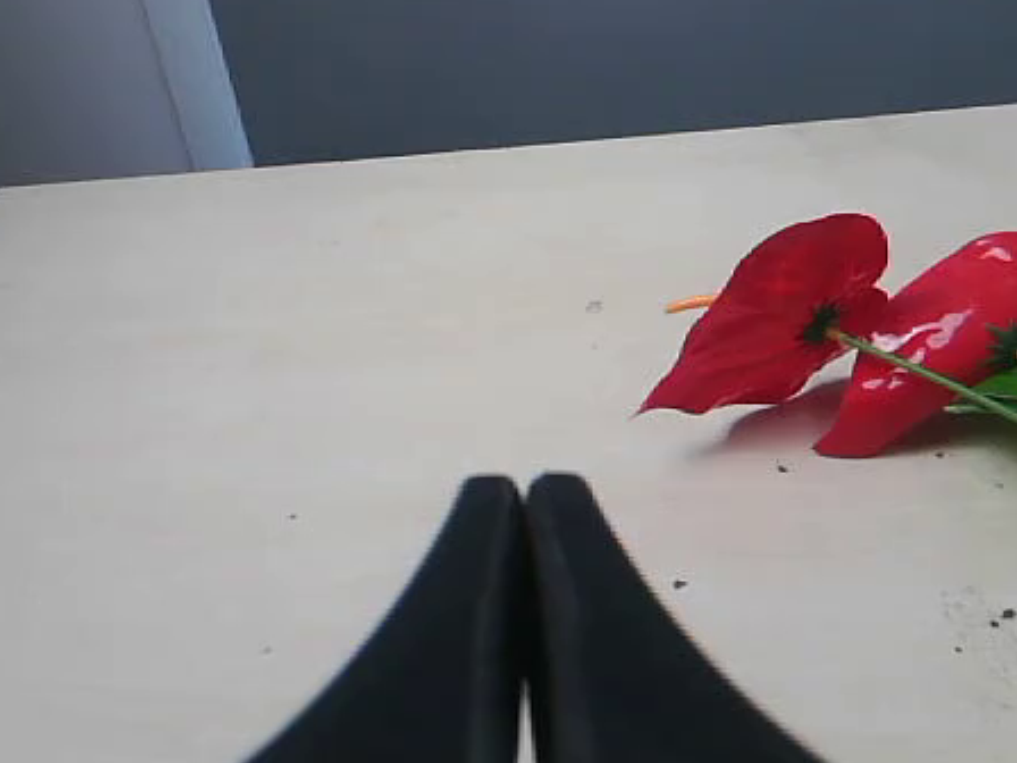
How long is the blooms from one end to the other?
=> ~4.1 inches
